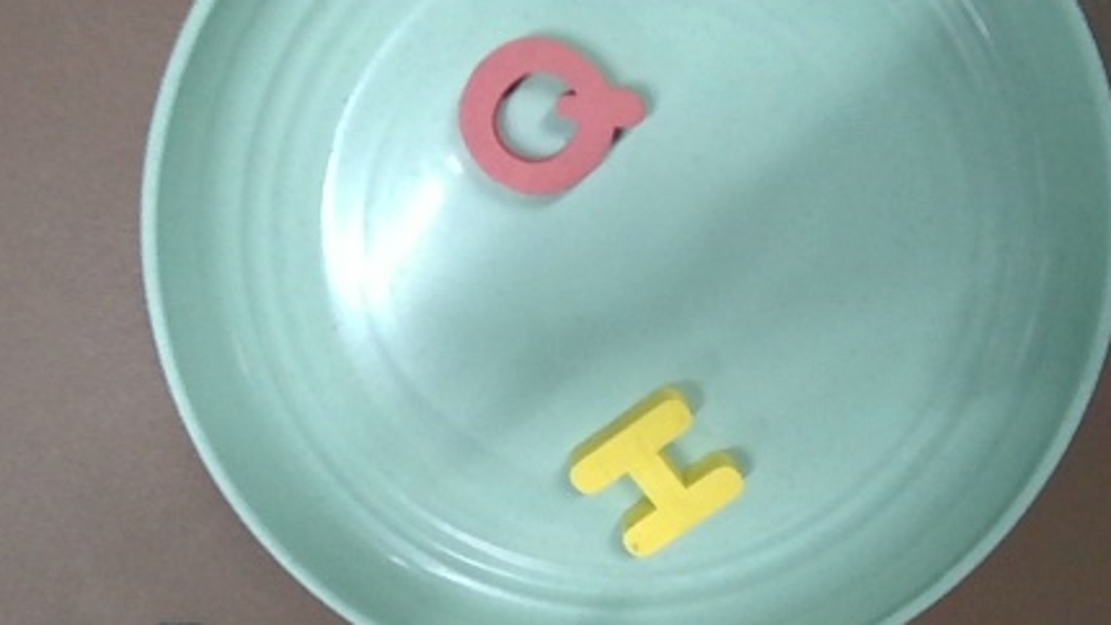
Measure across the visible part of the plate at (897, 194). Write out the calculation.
Real size: about 19.7 cm
Edge pixels: (184, 416), (1083, 22)
Size in pixels = sqrt((1083 - 184)^2 + (416 - 22)^2) = 982 px
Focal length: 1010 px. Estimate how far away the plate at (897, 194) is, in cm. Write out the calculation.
Distance from the camera = focal length * real size / size in pixels = 1010 * 19.7 / 982 = 20.3 cm
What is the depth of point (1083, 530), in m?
0.243
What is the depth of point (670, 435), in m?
0.227
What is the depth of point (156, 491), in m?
0.246
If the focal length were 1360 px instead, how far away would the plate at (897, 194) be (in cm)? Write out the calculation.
Distance from the camera = focal length * real size / size in pixels = 1360 * 19.7 / 982 = 27.3 cm
